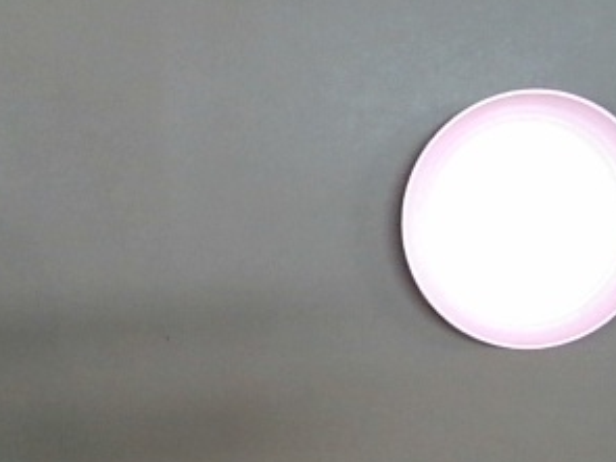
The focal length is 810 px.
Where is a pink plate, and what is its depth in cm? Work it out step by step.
Location: (531, 197)
Endpoints: (532, 90), (532, 348)
Apparent span = 348 - 90 = 258 px
True span ~ 19.8 cm
Depth = focal length * true span / apparent span = 810 * 19.8 / 258 = 62.2 cm
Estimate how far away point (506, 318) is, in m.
0.64
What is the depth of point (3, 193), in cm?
64.1
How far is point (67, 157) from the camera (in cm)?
63.6
